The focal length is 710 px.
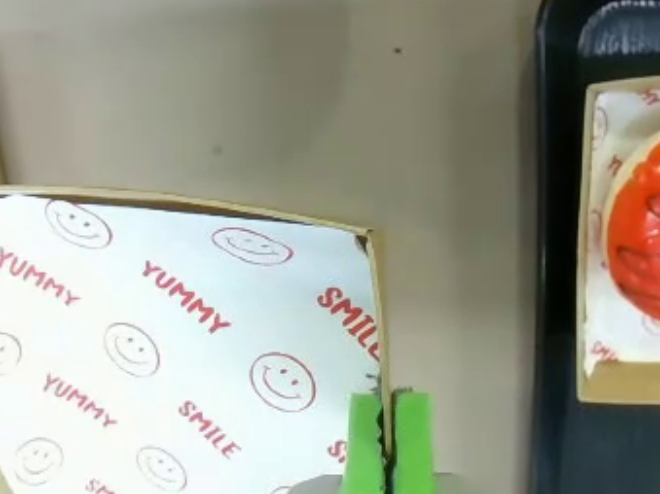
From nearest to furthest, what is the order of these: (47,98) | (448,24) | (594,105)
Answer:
1. (594,105)
2. (448,24)
3. (47,98)

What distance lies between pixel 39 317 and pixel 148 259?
1.63 inches

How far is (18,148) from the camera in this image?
1.157 feet

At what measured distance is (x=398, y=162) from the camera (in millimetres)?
314

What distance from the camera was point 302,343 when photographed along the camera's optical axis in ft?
0.488

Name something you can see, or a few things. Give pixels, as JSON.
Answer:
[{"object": "empty paper-lined box", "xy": [143, 349]}]

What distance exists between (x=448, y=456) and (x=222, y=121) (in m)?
0.216

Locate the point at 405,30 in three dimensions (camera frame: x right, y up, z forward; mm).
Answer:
(32, 92, 289)

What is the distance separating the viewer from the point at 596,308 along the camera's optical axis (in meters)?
0.298

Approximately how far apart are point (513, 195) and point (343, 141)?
80 mm

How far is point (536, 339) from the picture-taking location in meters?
0.303

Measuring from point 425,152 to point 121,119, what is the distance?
148 mm

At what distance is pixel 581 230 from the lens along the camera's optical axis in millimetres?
268

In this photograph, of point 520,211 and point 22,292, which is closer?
point 22,292

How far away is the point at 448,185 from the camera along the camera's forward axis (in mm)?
314

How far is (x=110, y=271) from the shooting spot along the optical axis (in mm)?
157

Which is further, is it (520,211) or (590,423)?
(590,423)

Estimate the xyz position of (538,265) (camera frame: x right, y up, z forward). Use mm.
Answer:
(89, -8, 292)
